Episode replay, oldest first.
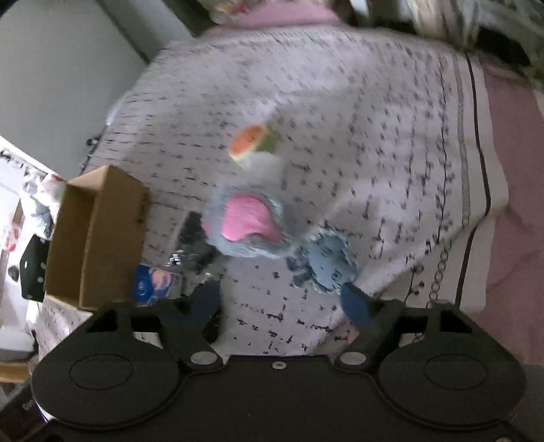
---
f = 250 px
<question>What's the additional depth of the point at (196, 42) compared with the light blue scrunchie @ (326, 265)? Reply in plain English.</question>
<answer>The depth offset of the point at (196, 42) relative to the light blue scrunchie @ (326, 265) is 22.9 cm.</answer>
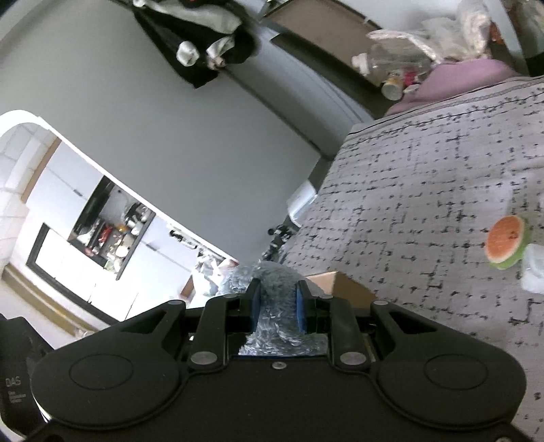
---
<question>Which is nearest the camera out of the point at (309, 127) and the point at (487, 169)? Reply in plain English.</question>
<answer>From the camera's viewpoint, the closer of the point at (309, 127) and the point at (487, 169) is the point at (487, 169).</answer>
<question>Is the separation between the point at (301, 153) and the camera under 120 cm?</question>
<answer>no</answer>
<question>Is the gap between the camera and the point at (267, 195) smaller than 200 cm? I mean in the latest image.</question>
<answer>yes</answer>
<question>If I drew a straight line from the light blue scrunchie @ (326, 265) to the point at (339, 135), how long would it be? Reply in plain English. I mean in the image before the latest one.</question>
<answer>The distance separating the light blue scrunchie @ (326, 265) and the point at (339, 135) is roughly 15.6 cm.</answer>
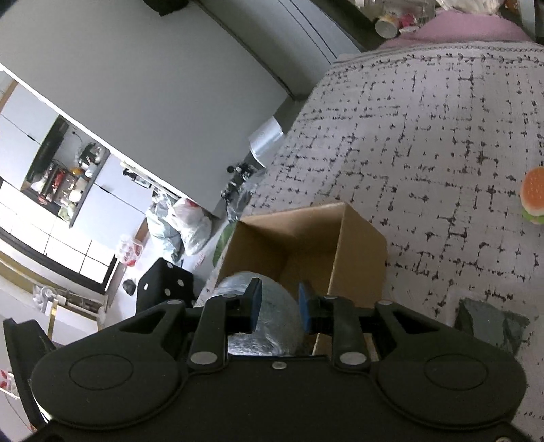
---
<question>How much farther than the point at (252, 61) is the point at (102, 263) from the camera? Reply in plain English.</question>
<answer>Depth-wise, the point at (102, 263) exceeds the point at (252, 61) by 109.2 cm.</answer>
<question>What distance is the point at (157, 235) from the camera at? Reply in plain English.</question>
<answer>In this image, the depth of the point at (157, 235) is roughly 141.9 cm.</answer>
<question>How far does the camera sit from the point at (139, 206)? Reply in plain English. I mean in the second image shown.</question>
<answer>The estimated depth of the point at (139, 206) from the camera is 235.2 cm.</answer>
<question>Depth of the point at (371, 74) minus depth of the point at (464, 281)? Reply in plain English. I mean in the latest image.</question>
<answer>Depth-wise, the point at (371, 74) exceeds the point at (464, 281) by 20.0 cm.</answer>
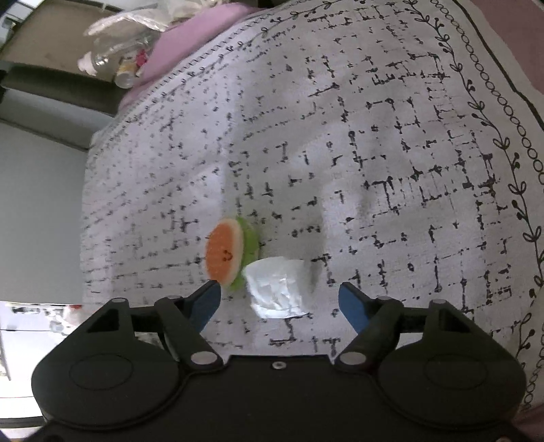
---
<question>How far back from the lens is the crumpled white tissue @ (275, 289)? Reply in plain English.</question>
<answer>The crumpled white tissue @ (275, 289) sits 15.8 cm from the camera.</answer>
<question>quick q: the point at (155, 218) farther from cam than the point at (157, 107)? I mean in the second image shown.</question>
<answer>yes</answer>
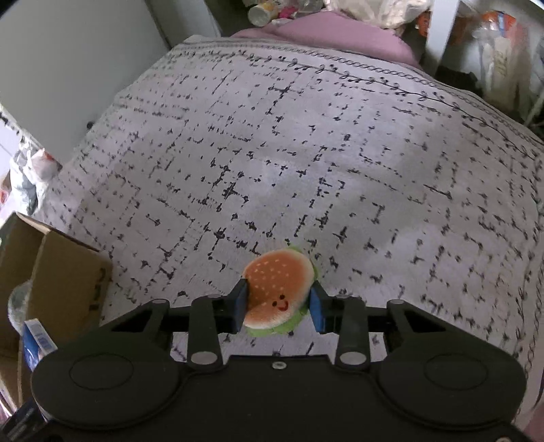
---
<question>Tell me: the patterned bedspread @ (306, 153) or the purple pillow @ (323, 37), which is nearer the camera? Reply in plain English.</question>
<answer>In the comparison between the patterned bedspread @ (306, 153) and the purple pillow @ (323, 37), the closer to the camera is the patterned bedspread.</answer>
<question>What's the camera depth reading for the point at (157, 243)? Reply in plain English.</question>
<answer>The image puts the point at (157, 243) at a depth of 22.8 cm.</answer>
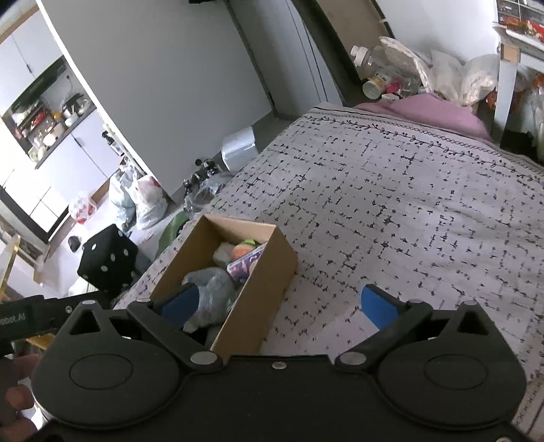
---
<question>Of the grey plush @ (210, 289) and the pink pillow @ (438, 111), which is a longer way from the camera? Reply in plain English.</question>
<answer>Depth comparison of the grey plush @ (210, 289) and the pink pillow @ (438, 111): the farther is the pink pillow.</answer>
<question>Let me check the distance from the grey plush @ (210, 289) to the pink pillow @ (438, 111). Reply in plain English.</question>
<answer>The direct distance between the grey plush @ (210, 289) and the pink pillow @ (438, 111) works out to 59.9 cm.</answer>
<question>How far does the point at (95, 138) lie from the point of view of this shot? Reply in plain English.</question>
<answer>The scene depth at the point at (95, 138) is 174.6 cm.</answer>
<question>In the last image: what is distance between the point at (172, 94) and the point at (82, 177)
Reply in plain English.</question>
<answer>Between the point at (172, 94) and the point at (82, 177), the distance is 146.6 cm.</answer>
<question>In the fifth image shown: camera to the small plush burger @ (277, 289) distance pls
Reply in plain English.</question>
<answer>Relative to the camera, the small plush burger @ (277, 289) sits at a depth of 12.3 cm.</answer>
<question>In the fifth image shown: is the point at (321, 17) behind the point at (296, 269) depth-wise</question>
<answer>yes</answer>
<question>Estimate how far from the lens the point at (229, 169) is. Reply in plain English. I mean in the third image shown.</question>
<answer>The point at (229, 169) sits 133.1 cm from the camera.</answer>
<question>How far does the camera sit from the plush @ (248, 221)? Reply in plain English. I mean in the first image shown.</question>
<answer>The plush @ (248, 221) appears at a camera distance of 21.0 cm.</answer>
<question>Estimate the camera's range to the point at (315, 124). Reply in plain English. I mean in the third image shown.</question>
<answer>The scene depth at the point at (315, 124) is 41.8 cm.</answer>
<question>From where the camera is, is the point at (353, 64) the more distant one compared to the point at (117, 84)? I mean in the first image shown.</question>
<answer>no</answer>
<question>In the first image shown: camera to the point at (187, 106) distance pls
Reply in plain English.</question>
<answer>The camera is separated from the point at (187, 106) by 39.4 cm.</answer>
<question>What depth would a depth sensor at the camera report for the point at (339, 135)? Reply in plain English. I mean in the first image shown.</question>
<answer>The distance from the camera to the point at (339, 135) comes out to 28.5 cm.</answer>
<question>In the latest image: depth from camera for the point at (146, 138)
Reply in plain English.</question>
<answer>In camera coordinates, the point at (146, 138) has a depth of 113.1 cm.</answer>
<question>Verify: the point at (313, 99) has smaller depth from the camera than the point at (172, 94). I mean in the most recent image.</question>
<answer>no</answer>
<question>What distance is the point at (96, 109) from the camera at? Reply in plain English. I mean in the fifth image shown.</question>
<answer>In camera coordinates, the point at (96, 109) has a depth of 95.0 cm.</answer>
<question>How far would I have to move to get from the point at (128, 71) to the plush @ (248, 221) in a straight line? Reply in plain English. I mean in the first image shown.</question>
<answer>From the point at (128, 71) to the plush @ (248, 221) it is 158.8 cm.</answer>
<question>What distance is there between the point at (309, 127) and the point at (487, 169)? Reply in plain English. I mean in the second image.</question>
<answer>The estimated distance from the point at (487, 169) to the point at (309, 127) is 133.5 cm.</answer>
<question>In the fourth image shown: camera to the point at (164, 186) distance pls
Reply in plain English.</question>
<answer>Along the camera's viewing axis, the point at (164, 186) is 28.4 cm out.</answer>
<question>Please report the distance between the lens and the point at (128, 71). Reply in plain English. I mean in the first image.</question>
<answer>The point at (128, 71) lies at roughly 113.5 cm from the camera.</answer>
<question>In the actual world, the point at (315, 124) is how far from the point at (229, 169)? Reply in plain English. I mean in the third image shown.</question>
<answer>The distance of the point at (315, 124) from the point at (229, 169) is about 98.0 cm.</answer>
